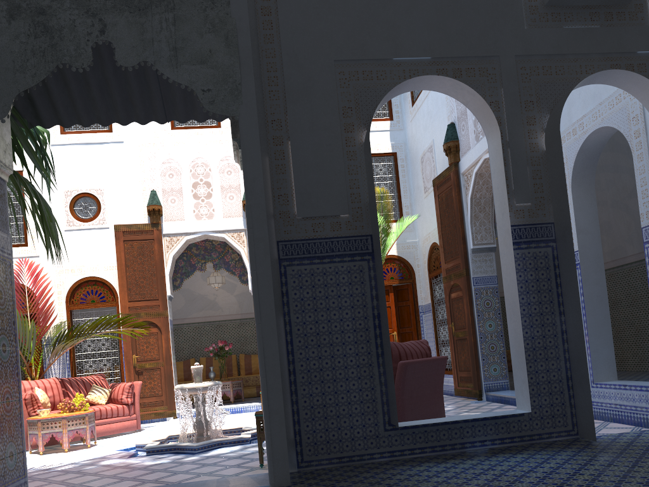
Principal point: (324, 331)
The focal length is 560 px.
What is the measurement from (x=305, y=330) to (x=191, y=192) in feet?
17.0

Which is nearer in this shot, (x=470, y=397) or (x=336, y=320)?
(x=336, y=320)

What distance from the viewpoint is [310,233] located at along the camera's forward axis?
271cm

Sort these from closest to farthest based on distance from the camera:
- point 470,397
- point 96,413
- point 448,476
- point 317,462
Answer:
1. point 448,476
2. point 317,462
3. point 96,413
4. point 470,397

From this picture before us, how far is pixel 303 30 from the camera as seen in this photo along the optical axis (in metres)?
2.76

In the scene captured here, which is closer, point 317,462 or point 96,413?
point 317,462

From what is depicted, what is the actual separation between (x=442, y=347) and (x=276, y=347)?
16.2 ft

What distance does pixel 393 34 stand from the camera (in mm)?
2814

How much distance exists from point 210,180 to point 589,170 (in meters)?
4.85

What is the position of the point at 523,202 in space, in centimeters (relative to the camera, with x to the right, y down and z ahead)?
(102, -66, 284)

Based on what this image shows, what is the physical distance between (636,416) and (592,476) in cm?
171

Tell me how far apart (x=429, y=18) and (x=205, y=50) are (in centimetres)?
120

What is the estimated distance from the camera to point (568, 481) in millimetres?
1987

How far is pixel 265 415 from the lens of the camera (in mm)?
2348

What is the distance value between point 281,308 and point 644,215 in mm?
2209

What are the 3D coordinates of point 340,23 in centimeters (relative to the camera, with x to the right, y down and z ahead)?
(8, -154, 278)

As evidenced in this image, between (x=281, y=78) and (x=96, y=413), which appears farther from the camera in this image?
(x=96, y=413)

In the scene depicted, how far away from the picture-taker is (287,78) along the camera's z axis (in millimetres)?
2734

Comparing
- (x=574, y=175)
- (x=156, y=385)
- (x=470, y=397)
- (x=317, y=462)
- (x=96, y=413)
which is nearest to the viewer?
(x=317, y=462)

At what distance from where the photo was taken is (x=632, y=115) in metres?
3.25

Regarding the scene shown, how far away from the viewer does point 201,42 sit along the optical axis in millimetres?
2412

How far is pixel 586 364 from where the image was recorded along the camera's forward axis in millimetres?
2691

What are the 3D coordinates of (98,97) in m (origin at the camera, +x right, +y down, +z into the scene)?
(-1.29, -1.34, 3.18)
